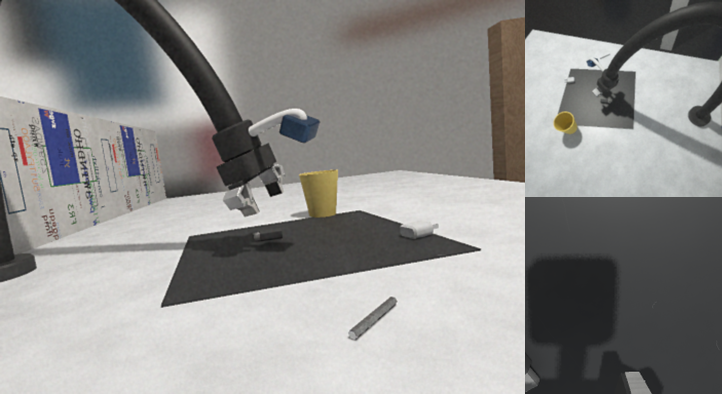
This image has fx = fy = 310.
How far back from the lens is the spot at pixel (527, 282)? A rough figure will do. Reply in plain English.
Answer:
In camera coordinates, the spot at pixel (527, 282) has a depth of 0.15 m.
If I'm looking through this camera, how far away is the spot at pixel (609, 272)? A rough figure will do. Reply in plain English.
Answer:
The spot at pixel (609, 272) sits 0.15 m from the camera.
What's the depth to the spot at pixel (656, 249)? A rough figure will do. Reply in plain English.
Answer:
From the look of it, the spot at pixel (656, 249) is 0.15 m from the camera.
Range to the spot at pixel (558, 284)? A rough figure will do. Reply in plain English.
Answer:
From the look of it, the spot at pixel (558, 284) is 0.15 m from the camera.
